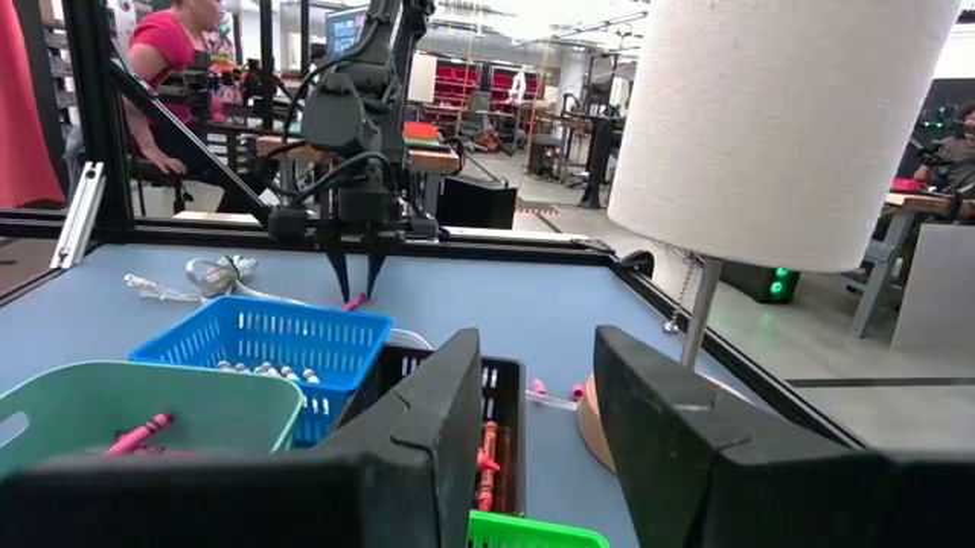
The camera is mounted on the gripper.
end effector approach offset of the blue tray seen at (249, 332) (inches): 11
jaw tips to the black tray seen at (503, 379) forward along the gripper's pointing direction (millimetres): 227
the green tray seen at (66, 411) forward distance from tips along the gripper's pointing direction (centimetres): 15
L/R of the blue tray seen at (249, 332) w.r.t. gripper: left
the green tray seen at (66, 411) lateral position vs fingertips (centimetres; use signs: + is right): -27
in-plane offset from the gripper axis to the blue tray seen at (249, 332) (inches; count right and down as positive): -9, 6
